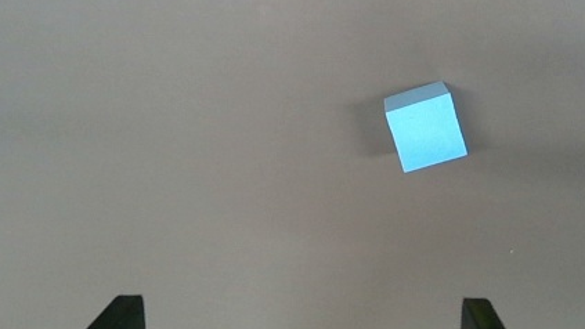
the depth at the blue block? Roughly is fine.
about 48 cm
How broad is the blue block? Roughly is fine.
about 6 cm
